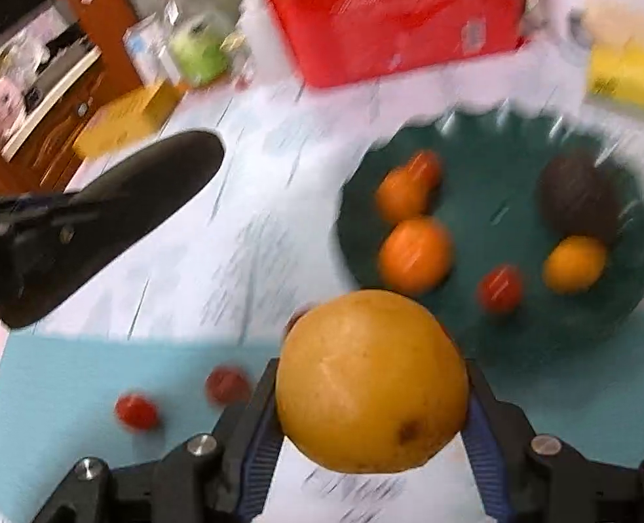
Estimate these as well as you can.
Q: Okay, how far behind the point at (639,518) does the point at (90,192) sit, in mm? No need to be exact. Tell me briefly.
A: Depth-wise, the point at (90,192) exceeds the point at (639,518) by 77 millimetres.
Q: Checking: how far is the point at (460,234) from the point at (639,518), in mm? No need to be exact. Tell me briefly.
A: The real-world distance between the point at (460,234) and the point at (639,518) is approximately 243 millimetres.
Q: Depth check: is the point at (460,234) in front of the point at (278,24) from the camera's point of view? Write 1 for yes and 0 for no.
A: 1
